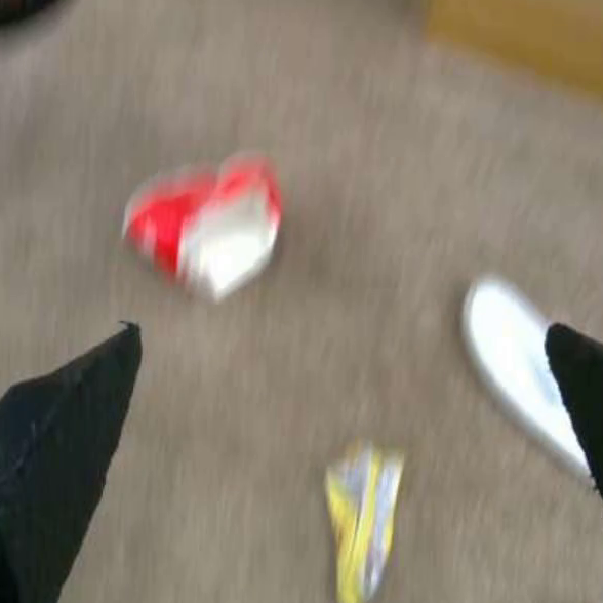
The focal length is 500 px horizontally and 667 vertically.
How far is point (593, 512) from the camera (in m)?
0.46
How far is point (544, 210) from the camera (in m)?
0.64
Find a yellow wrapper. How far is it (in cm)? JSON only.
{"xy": [364, 521], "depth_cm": 41.4}
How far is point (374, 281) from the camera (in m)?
0.53
